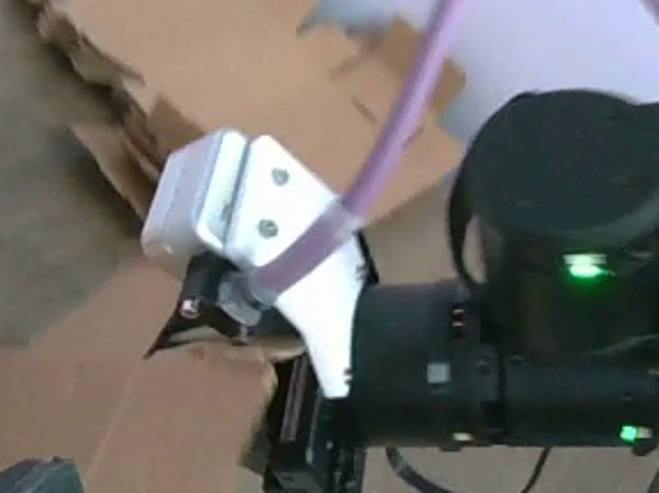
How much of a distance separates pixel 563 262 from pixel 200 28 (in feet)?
1.91

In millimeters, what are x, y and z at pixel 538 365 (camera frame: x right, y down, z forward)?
(66, 38, 282)

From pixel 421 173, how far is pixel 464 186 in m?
0.53

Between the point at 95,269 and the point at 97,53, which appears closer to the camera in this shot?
the point at 95,269

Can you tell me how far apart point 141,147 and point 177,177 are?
0.34 metres

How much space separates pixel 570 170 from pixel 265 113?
52.0 cm

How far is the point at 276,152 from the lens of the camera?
27.4 cm

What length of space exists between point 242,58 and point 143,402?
1.690ft

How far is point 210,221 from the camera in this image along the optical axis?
25.3 centimetres

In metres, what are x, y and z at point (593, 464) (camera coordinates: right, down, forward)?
(0.203, 0.168, 0.684)

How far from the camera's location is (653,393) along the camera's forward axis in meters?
0.27

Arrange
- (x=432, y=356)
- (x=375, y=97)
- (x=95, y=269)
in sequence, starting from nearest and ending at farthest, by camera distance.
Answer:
1. (x=432, y=356)
2. (x=95, y=269)
3. (x=375, y=97)

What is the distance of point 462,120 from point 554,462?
0.33 metres

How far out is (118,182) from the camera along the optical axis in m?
0.61

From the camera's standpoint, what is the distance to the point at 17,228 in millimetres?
587

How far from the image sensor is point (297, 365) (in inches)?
11.55

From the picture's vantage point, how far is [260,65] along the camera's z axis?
76.1 cm

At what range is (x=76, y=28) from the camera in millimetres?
657

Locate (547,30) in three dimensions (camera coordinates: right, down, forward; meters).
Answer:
(0.189, -0.187, 0.755)

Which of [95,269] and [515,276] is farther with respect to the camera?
[95,269]

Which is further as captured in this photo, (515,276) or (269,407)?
(269,407)

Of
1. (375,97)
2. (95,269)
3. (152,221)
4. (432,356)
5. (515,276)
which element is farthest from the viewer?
(375,97)

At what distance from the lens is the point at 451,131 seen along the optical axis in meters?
0.85
